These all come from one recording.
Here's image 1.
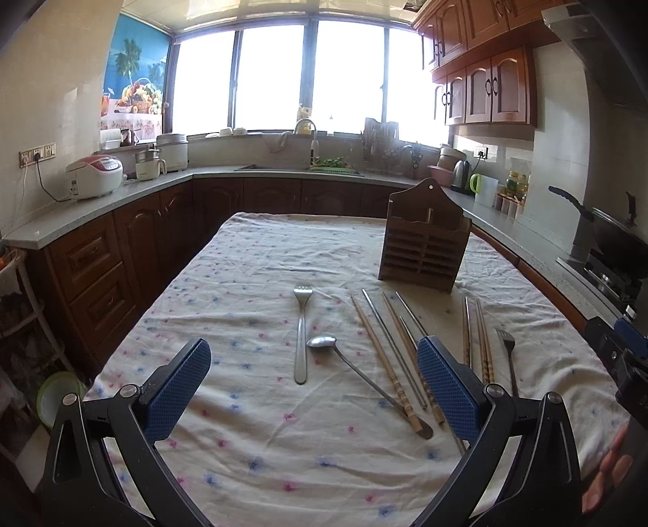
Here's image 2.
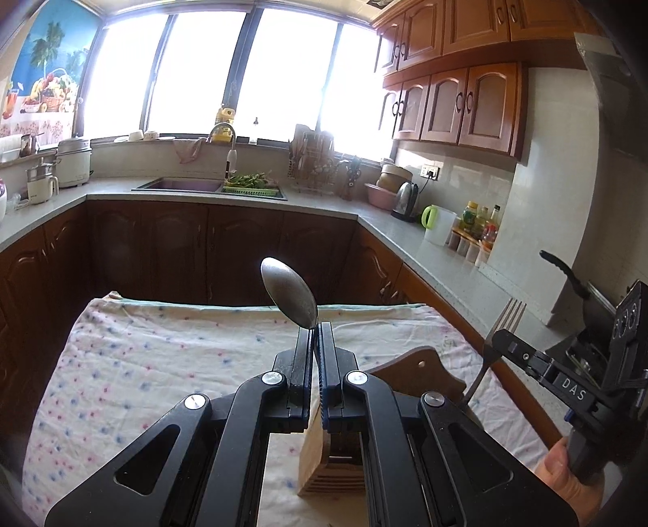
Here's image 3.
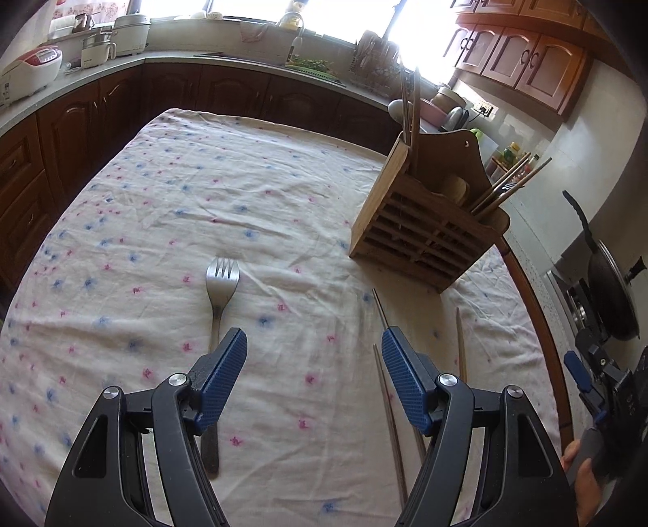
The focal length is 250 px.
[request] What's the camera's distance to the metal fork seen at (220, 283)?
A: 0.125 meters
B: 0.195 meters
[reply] B
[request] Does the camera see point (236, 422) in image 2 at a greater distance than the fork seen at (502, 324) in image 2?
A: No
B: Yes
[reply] A
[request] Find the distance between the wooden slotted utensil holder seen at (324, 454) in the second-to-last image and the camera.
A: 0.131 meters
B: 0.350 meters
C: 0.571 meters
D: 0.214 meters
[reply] A
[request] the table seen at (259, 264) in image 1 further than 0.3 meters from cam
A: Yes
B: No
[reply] A
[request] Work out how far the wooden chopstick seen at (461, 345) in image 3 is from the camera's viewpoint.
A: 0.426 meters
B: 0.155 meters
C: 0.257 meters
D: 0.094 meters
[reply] C
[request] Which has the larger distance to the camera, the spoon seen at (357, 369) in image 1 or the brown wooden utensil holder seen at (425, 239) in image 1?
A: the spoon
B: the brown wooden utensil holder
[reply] B
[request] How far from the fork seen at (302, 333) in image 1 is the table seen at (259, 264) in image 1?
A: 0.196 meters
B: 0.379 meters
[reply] A
